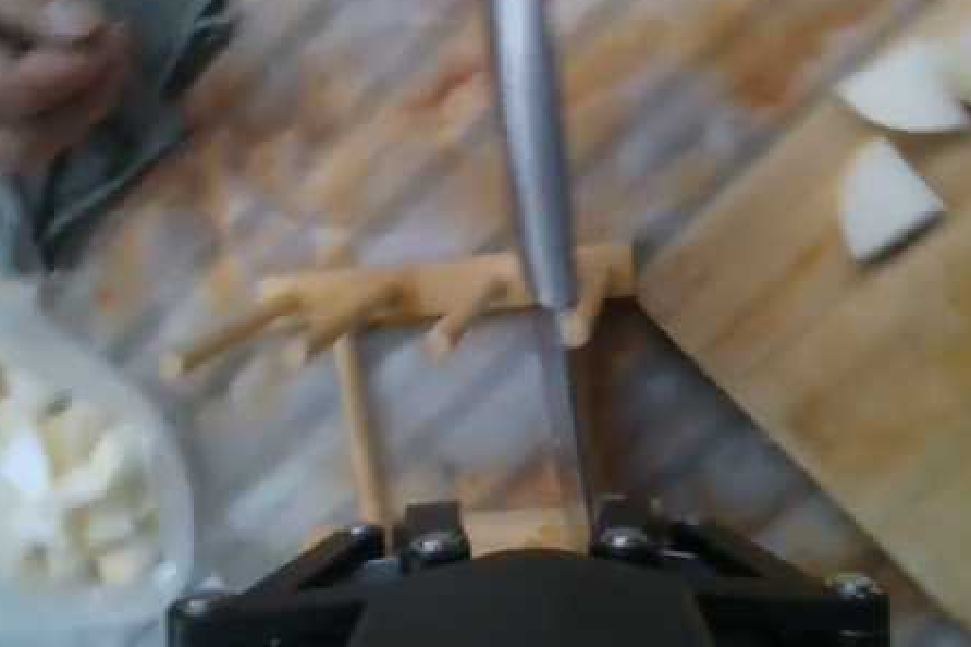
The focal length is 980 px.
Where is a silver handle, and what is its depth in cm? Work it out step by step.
Location: (521, 35)
Opposite edges: (502, 122), (560, 115)
Span in pixels = √((560 - 502)² + (122 - 115)²) = 58 px
Physical span ≈ 1.8 cm
Depth = focal length · physical span / span in pixels = 980 · 1.8 / 58 = 30.4 cm
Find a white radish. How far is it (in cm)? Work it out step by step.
Location: (887, 208)
Opposite edges: (844, 231), (913, 171)
Span in pixels = √((913 - 844)² + (231 - 171)²) = 91 px
Physical span ≈ 3.1 cm
Depth = focal length · physical span / span in pixels = 980 · 3.1 / 91 = 33.4 cm
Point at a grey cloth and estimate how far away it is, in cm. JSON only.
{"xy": [31, 214], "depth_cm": 41.8}
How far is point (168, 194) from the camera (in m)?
0.426
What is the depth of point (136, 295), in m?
0.436
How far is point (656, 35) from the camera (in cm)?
38.4
